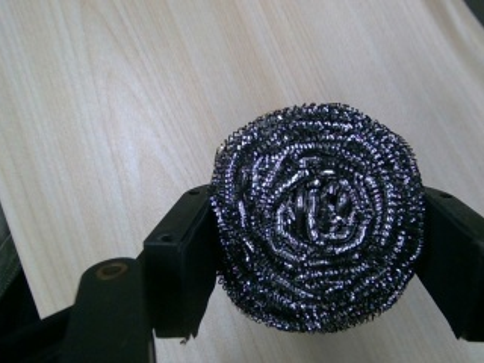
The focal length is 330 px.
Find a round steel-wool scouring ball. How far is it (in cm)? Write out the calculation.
Pixel: (316, 200)
Edges: (305, 106), (334, 330)
Apparent size = sqrt((334 - 305)^2 + (330 - 106)^2) = 226 px
Real size ≈ 5.6 cm
Depth = focal length * real size / apparent size = 330 * 5.6 / 226 = 8.2 cm
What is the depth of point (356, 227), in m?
0.079
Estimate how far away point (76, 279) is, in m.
0.146
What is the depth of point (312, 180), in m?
0.079
